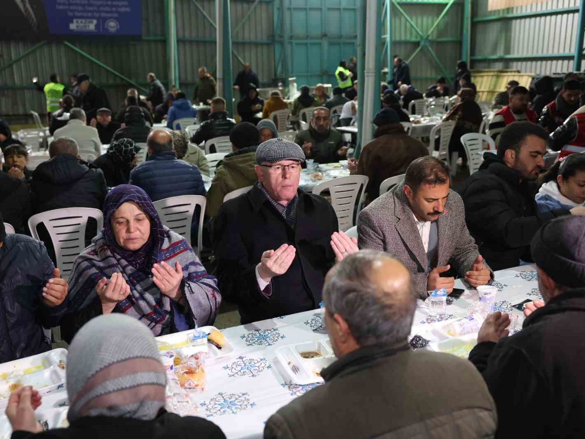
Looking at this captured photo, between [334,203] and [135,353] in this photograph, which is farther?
[334,203]

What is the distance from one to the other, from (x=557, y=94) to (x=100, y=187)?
24.9 feet

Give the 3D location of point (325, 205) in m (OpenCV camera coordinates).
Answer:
(0.17, -0.07, 2.96)

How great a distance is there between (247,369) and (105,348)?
3.33 ft

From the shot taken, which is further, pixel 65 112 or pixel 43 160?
pixel 65 112

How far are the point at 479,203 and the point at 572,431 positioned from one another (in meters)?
1.95

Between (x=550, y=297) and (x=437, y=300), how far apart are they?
92 cm

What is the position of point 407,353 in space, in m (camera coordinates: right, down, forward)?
(0.27, 0.31, 1.30)

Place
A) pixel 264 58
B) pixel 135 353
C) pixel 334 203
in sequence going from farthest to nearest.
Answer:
1. pixel 264 58
2. pixel 334 203
3. pixel 135 353

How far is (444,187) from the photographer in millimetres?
2715

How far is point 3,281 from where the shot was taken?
2.32 m

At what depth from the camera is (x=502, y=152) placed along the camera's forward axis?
3.34 m

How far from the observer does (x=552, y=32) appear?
1540 cm

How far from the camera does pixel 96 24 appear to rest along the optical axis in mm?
14750

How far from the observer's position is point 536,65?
52.8 feet

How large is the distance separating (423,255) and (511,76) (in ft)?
51.9

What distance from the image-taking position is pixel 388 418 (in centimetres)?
120

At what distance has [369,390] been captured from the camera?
1.22m

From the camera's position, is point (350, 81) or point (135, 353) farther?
point (350, 81)

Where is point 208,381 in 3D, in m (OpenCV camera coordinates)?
(-0.31, 0.59, 2.01)

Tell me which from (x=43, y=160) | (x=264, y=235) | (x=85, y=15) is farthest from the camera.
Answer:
(x=85, y=15)

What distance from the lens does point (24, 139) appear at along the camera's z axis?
28.2ft

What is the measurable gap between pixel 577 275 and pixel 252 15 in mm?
16919
